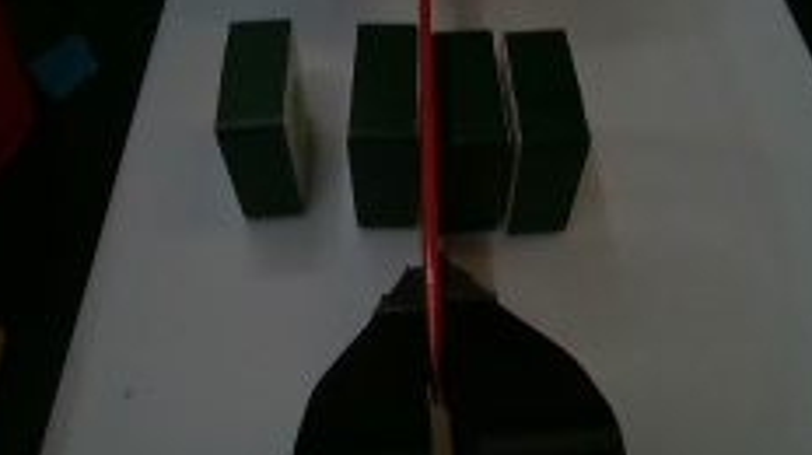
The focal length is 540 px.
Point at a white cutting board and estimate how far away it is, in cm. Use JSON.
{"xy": [173, 281], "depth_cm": 16.8}
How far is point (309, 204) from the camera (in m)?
0.18
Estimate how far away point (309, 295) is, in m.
0.16
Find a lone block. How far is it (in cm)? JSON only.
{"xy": [264, 124], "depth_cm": 14.8}
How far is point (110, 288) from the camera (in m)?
0.17
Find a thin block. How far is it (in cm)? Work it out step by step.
Position in the image: (547, 134)
Opposite edges: (521, 133), (587, 131)
Span in the image = √((587 - 521)² + (133 - 131)²) = 66 px
Real span ≈ 1.8 cm
Distance from the camera = focal length · real span / span in the image = 540 · 1.8 / 66 = 14.7 cm
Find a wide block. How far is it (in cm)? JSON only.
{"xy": [470, 127], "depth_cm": 14.5}
